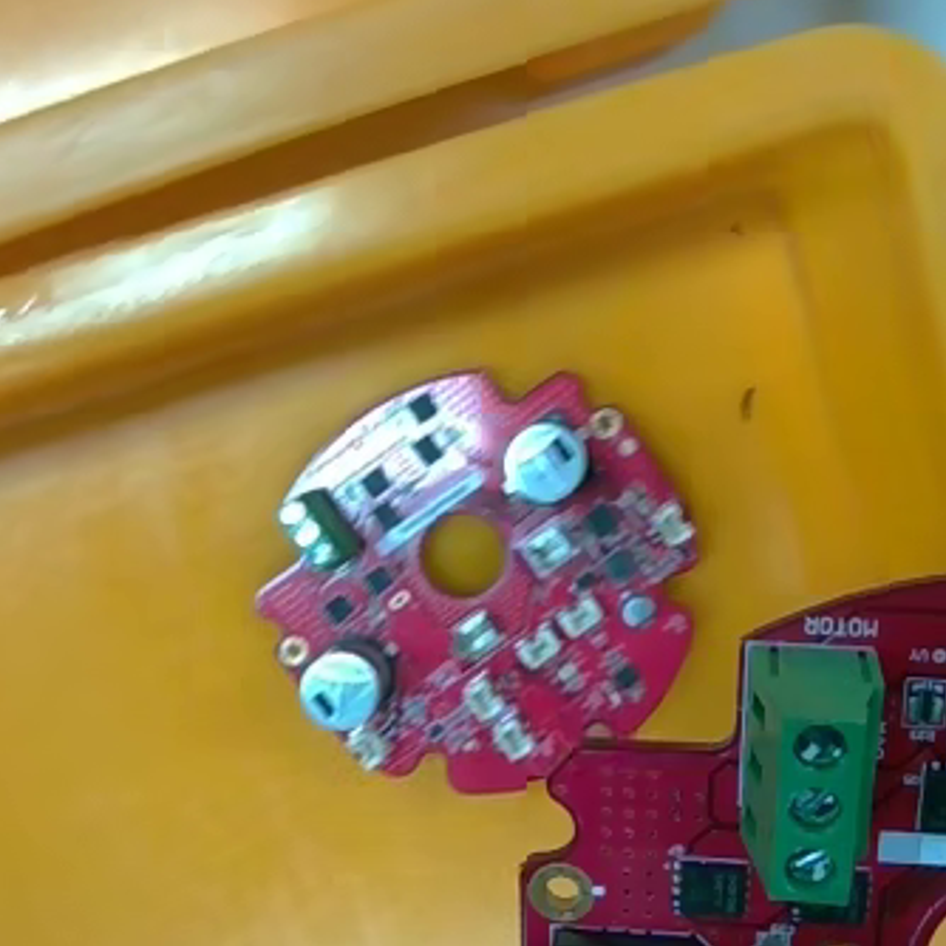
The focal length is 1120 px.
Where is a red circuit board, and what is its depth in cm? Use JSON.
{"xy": [579, 610], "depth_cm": 23.9}
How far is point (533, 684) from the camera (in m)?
0.245
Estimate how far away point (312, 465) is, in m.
0.238
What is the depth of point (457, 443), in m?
0.239
